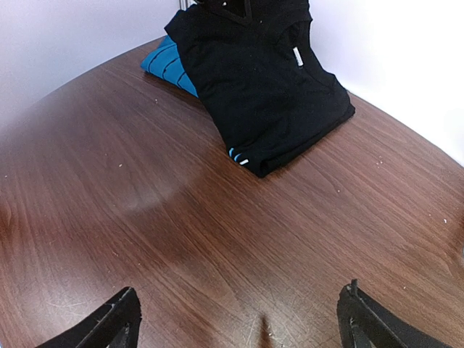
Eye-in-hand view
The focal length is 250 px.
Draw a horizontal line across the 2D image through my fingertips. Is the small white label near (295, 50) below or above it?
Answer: above
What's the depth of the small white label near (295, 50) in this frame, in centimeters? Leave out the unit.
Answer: 34.6
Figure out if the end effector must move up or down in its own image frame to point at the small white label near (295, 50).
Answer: up
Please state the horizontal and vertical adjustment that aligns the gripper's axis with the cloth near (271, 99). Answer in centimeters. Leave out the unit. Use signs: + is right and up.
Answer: +4.7, +4.7
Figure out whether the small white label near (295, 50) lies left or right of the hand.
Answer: right
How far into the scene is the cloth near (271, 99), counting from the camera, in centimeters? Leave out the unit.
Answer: 33.1
